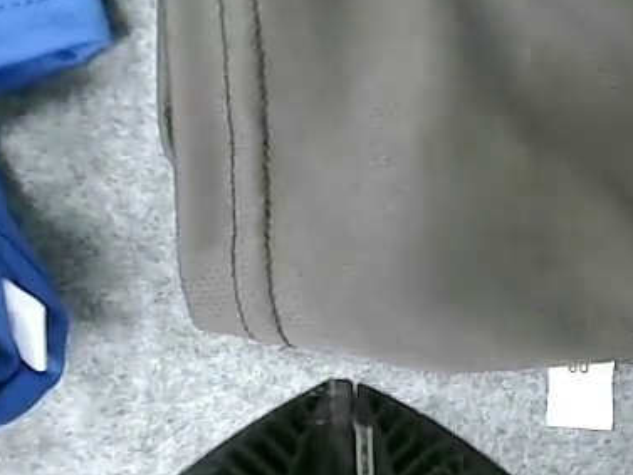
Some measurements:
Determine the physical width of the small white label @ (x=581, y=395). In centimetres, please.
1.6 cm
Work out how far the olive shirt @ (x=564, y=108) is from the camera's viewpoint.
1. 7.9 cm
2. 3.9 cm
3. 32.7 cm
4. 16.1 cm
4
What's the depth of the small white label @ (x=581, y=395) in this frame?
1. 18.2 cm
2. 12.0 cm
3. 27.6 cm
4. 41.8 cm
1
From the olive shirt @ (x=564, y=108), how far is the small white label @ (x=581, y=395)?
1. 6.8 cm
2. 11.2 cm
1
